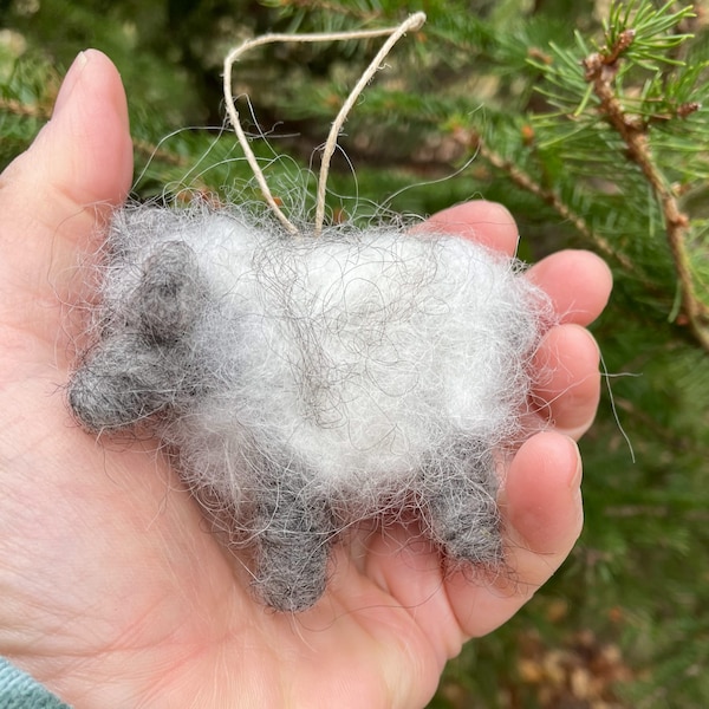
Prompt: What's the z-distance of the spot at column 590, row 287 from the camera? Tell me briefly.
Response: 0.228 m.

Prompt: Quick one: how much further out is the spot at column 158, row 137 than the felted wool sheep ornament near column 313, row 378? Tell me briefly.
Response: Looks like 0.034 m.

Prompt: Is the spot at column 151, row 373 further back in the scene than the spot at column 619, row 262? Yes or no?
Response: no

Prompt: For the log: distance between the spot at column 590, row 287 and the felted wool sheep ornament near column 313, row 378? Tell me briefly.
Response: About 0.069 m apart.

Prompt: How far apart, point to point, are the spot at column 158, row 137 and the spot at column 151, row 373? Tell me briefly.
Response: roughly 0.068 m

